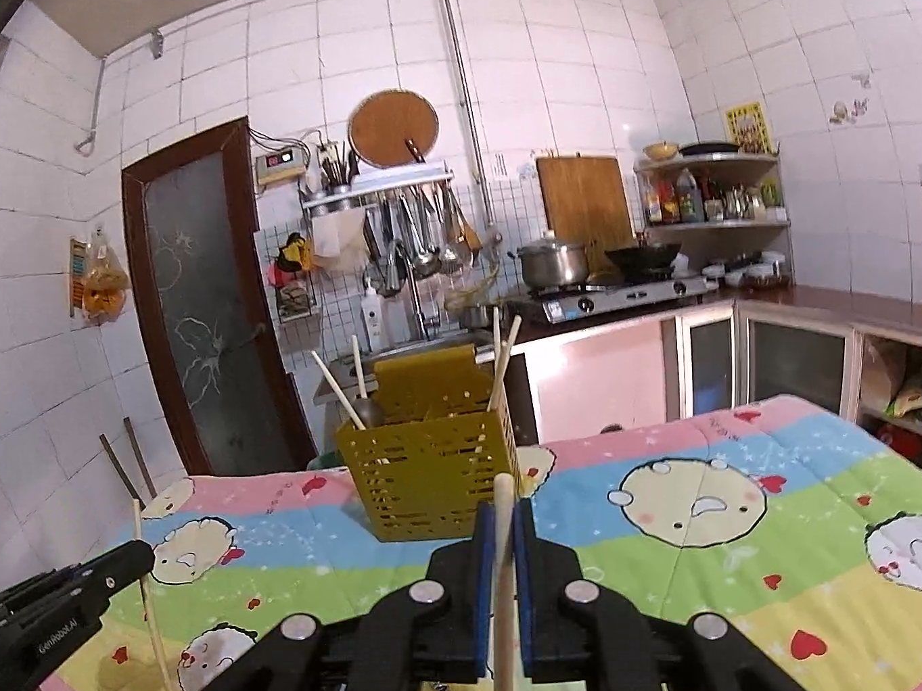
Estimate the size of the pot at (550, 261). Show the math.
Actual span ≈ 23.5 cm
Edge pixels: (520, 266), (585, 253)
Apparent span = sqrt((585 - 520)^2 + (266 - 253)^2) = 66 px
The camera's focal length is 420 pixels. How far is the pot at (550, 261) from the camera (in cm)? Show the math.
Distance from the camera = focal length * actual span / apparent span = 420 * 23.5 / 66 = 149.5 cm
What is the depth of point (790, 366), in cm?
126.7
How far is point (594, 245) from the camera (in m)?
1.701
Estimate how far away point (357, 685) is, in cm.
4.8
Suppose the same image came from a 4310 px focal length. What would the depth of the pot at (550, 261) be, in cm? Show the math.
Distance from the camera = focal length * actual span / apparent span = 4310 * 23.5 / 66 = 1534.6 cm
